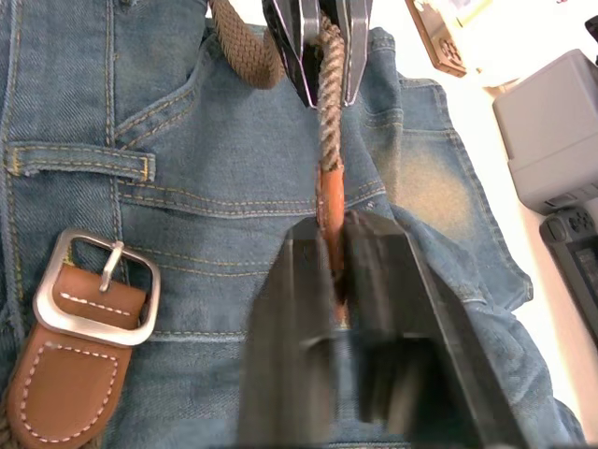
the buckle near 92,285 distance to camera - 5.0 in.
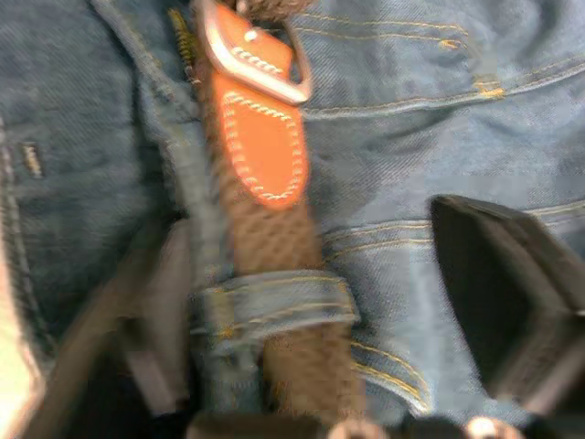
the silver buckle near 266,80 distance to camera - 4.0 in.
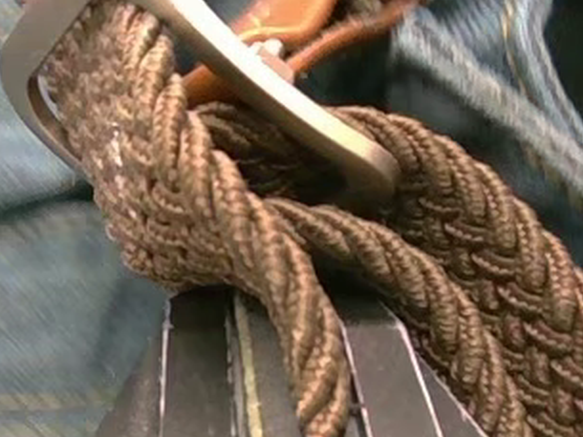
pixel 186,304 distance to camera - 2.9 in.
